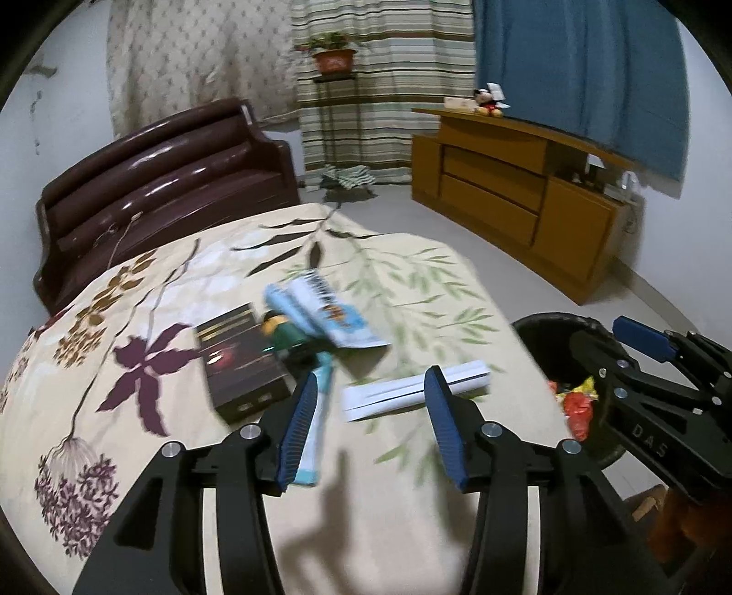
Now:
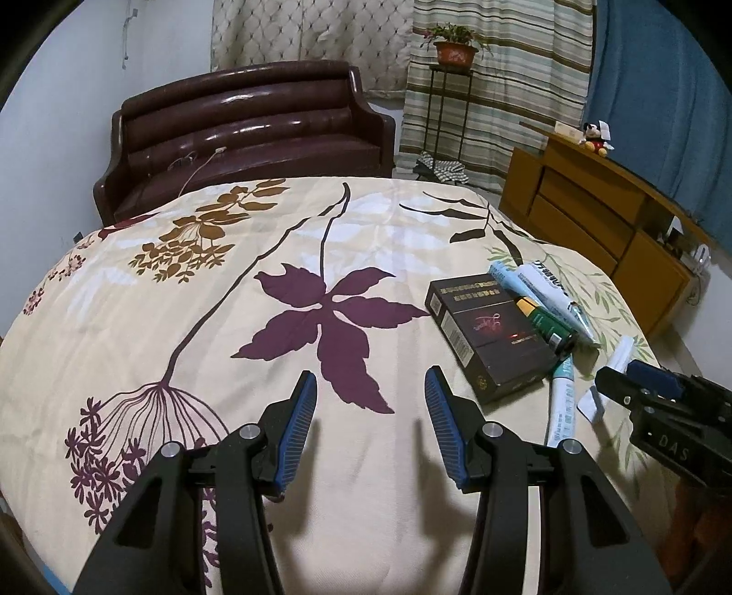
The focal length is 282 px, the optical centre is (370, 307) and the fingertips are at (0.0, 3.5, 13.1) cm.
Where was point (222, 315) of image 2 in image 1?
[96, 384]
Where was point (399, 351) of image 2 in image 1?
[177, 389]
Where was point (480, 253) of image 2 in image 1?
[272, 277]
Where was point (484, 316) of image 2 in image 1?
[223, 348]
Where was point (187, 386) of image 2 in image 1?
[79, 435]
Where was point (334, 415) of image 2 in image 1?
[139, 440]
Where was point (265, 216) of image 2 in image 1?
[129, 294]
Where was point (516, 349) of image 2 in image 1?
[237, 375]
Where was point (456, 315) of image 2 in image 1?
[202, 353]
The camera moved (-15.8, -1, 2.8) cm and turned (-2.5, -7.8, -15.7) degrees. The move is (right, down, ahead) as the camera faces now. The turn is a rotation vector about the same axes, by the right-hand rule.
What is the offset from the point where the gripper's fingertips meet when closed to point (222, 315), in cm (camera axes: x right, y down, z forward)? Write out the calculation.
In image 1: (96, 384)
Lens distortion: too large to triangulate
Depth ≈ 18.4 cm
Right of the camera ≈ -10.7 cm
Down from the camera ≈ 0.5 cm
From the fingertips = (right, down, depth) − fingertips = (-10.7, 0.5, 18.4) − (0.0, 3.5, 13.1) = (-10.7, -3.0, 5.3) cm
Would the fingertips close on that exact spot? no
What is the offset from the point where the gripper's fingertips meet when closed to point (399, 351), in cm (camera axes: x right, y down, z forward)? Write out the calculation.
In image 1: (177, 389)
Lens distortion: too large to triangulate
Depth ≈ 17.3 cm
Right of the camera = (x − centre x) × depth / focal length = (399 − 370) × 17.3 / 282 = 1.8 cm
Down from the camera = (y − centre y) × depth / focal length = (351 − 307) × 17.3 / 282 = 2.7 cm
From the fingertips = (right, down, depth) − fingertips = (1.8, 2.7, 17.3) − (0.0, 3.5, 13.1) = (1.8, -0.8, 4.2) cm
Would the fingertips close on that exact spot? no
